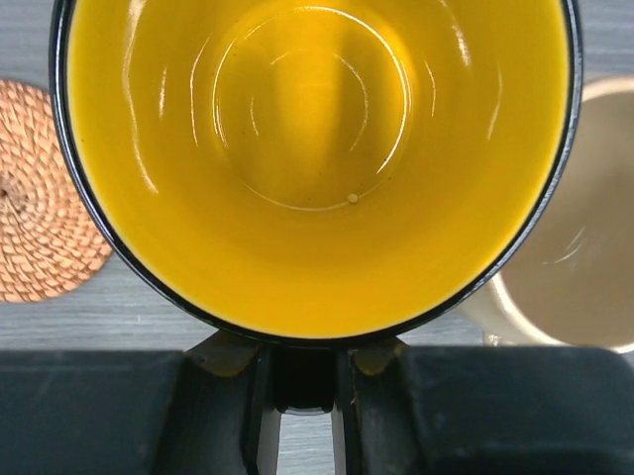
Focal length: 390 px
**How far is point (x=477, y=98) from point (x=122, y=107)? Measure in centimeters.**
That's roughly 8.6 centimeters.

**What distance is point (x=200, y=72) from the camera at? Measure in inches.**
Approximately 4.5 inches.

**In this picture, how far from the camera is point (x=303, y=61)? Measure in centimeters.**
That's 12.6 centimeters.

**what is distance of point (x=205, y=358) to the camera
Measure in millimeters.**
It's 75 millimeters away.

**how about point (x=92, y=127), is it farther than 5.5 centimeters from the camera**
yep

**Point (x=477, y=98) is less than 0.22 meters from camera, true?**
yep

